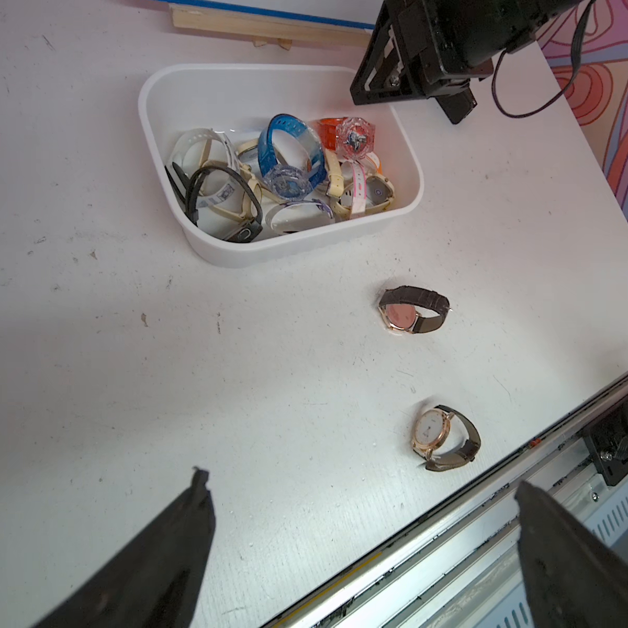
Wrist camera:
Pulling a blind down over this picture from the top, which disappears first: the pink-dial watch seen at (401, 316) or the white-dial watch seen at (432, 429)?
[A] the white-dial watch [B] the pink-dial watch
[B]
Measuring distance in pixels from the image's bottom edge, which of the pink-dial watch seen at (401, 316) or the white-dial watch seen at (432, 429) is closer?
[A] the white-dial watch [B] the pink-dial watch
[A]
